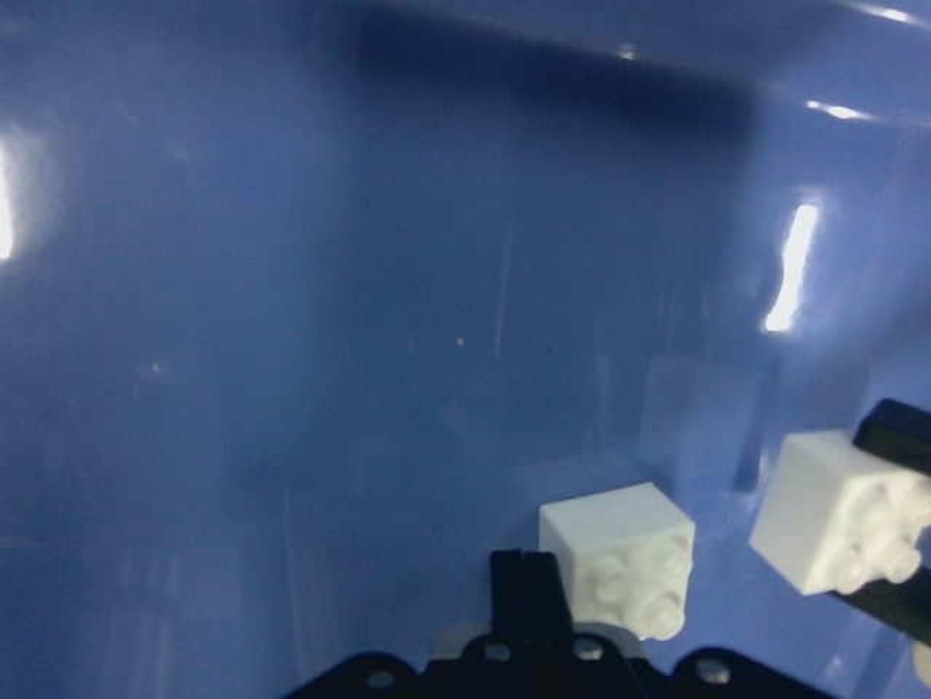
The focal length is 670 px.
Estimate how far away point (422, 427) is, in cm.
15.1
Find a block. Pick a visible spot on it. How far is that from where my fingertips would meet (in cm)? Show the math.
Where the fingertips would meet: at (521, 594), depth ≈ 16.0 cm
Block: at (621, 542), depth ≈ 15.5 cm
Ahead = object depth − fingertip depth = 15.5 − 16.0 = -0.5 cm
Right of the fingertips ≈ 2.2 cm
Down from the fingertips ≈ -1.4 cm
Total distance = √(ahead² + right² + down²) = √((-0.5)² + 2.2² + (-1.4)²) = 2.7 cm
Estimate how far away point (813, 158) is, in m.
0.16
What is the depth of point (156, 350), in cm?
12.6
